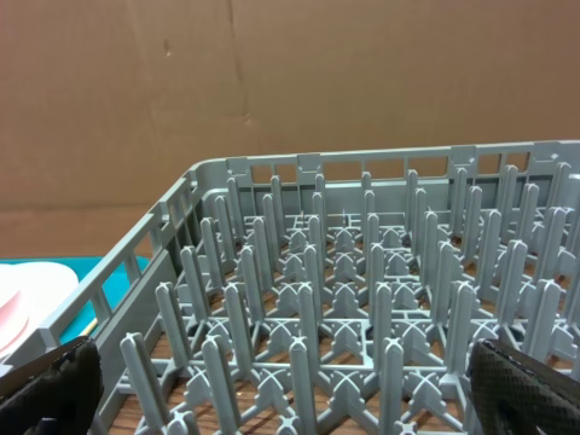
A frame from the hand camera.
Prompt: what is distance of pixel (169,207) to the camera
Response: ~416 mm

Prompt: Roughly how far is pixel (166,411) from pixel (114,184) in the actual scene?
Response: ~487 mm

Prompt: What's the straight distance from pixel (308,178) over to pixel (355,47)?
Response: ~190 mm

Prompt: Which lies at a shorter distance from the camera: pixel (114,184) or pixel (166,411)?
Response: Pixel (166,411)

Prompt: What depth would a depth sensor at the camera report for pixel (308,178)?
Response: ~510 mm

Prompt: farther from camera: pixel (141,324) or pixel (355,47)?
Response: Pixel (355,47)

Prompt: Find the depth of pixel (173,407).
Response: ~298 mm

